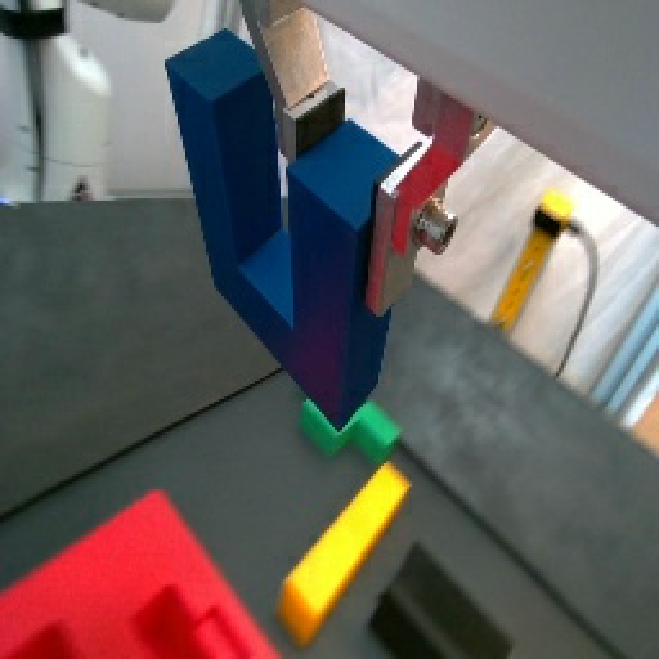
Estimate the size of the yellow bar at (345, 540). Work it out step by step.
Actual span ≈ 20.2 cm
Opposite edges: (287, 626), (394, 469)
Span in pixels = √((394 - 287)² + (626 - 469)²) = 190 px
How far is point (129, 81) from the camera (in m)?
0.874
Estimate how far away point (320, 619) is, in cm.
36.3
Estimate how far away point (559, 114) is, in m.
0.063
